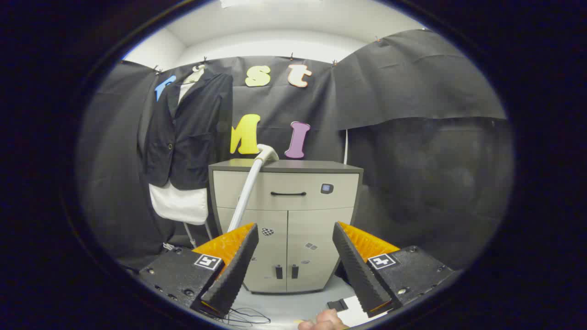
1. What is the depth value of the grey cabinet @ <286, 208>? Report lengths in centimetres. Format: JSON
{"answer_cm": 49}
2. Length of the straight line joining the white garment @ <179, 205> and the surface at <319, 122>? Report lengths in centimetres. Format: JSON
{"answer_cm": 107}
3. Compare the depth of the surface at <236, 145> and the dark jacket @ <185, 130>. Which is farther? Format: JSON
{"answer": "surface at <236, 145>"}
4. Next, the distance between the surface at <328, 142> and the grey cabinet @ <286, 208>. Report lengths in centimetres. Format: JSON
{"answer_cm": 75}
